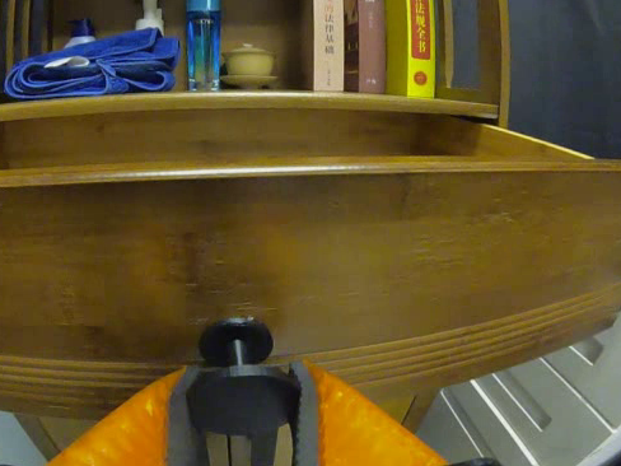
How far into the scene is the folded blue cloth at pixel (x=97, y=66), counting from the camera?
38.3 centimeters

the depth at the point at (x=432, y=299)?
18.6 centimeters

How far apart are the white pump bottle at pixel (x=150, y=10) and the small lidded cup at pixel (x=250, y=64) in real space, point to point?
20.8 centimeters

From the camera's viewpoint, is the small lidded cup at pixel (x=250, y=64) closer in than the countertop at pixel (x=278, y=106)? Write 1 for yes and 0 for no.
0

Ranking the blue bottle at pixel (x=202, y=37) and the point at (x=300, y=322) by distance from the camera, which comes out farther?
The blue bottle at pixel (x=202, y=37)

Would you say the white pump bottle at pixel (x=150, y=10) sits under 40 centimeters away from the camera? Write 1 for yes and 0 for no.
0

